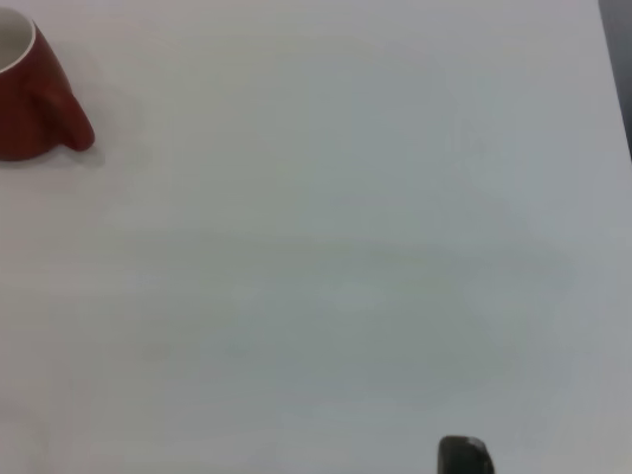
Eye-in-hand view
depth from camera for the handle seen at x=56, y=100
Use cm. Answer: 52.4cm
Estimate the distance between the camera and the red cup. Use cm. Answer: 52.9cm
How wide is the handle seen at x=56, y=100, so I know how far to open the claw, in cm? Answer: 2.4cm
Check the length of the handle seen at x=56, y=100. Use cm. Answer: 6.0cm
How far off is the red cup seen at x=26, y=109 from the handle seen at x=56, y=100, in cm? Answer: 2.5cm
